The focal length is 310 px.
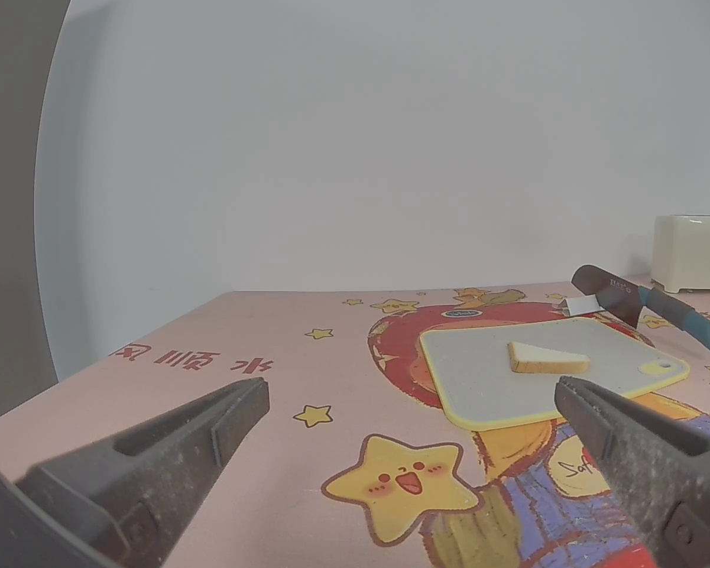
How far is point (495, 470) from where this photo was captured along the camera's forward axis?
168 millimetres

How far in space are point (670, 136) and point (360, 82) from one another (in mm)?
879

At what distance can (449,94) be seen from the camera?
1.850ft

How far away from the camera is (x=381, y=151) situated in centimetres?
59.8

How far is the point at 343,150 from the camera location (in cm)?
60.2

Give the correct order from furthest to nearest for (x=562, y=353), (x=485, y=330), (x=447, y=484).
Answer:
(x=485, y=330)
(x=562, y=353)
(x=447, y=484)

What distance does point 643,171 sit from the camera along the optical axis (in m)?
0.56

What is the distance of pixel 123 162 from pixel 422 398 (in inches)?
31.83

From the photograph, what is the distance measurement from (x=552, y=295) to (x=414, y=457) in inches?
19.33

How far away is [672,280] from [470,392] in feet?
1.83

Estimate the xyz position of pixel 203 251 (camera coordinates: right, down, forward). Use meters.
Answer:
(-0.334, -0.063, 0.659)

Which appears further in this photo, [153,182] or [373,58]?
[153,182]

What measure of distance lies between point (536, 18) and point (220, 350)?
3.097 ft

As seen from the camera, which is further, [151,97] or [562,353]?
[151,97]

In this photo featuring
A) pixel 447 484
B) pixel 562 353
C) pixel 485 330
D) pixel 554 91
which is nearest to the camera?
pixel 447 484

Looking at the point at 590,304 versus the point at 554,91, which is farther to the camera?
the point at 554,91

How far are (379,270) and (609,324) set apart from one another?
0.43 meters

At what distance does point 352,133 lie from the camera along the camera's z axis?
0.59 meters

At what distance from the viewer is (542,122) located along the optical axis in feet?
1.84

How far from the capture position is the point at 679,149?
53.2 centimetres

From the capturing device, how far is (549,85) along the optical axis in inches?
21.25

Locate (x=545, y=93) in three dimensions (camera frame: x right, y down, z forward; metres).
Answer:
(0.434, -0.435, 0.546)

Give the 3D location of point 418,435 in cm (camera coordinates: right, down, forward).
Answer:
(4.3, 11.1, 21.3)
